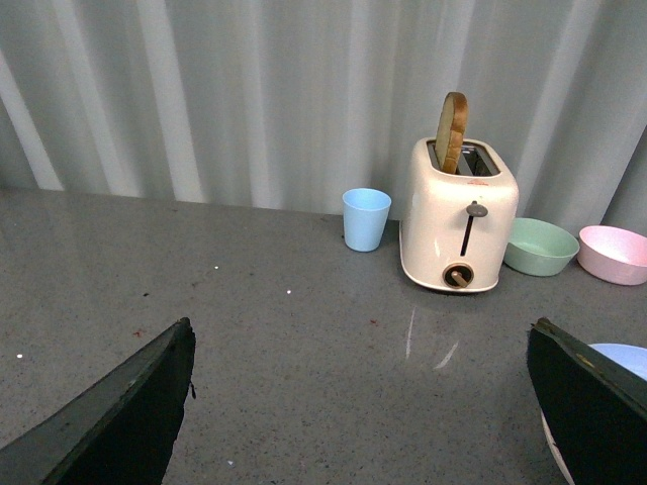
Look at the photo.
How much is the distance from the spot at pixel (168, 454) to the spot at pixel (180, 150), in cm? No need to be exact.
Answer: around 72 cm
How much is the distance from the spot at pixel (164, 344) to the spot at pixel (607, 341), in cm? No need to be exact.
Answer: around 57 cm
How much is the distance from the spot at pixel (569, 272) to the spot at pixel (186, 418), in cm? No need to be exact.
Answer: around 58 cm
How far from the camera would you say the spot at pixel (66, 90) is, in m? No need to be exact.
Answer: around 0.73 m
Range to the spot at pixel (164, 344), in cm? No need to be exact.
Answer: around 9 cm
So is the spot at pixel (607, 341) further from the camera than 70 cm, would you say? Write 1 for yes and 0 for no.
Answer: 0
